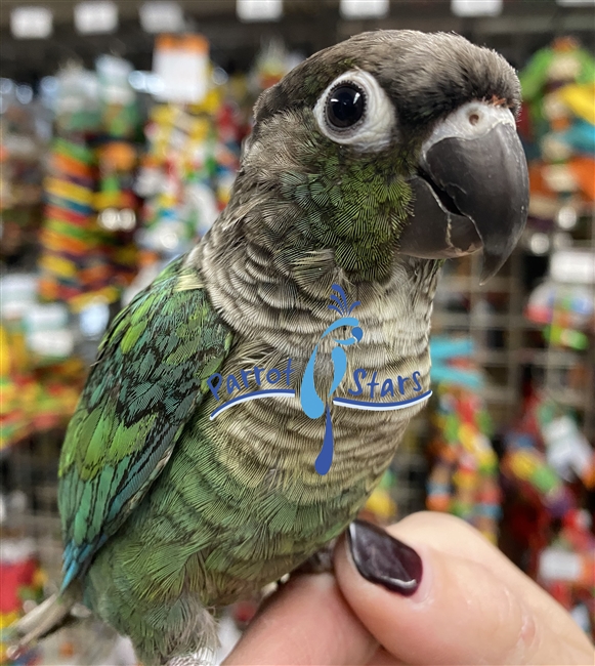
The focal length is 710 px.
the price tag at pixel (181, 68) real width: 58 mm
